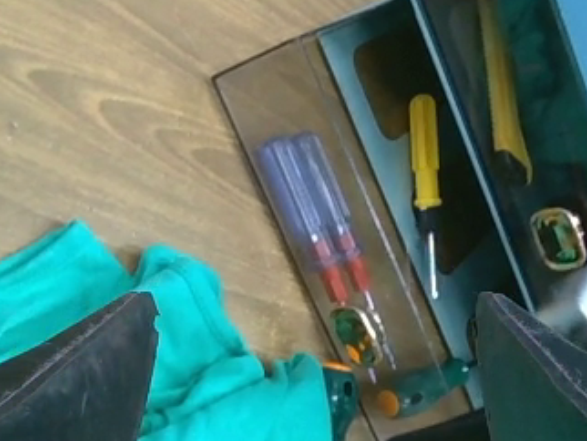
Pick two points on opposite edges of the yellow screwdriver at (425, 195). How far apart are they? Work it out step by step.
Physical span ~ 14.7 cm
Opposite edges: (422, 95), (430, 297)
Span in pixels = sqrt((430 - 422)**2 + (297 - 95)**2) = 202 px
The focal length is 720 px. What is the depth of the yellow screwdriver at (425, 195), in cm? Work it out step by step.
Depth = focal length * physical span / span in pixels = 720 * 14.7 / 202 = 52.4 cm
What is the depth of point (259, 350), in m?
0.400
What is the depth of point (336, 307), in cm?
42.0
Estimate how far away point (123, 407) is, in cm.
12.8
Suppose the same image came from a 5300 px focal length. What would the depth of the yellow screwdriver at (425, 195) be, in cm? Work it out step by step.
Depth = focal length * physical span / span in pixels = 5300 * 14.7 / 202 = 385.7 cm
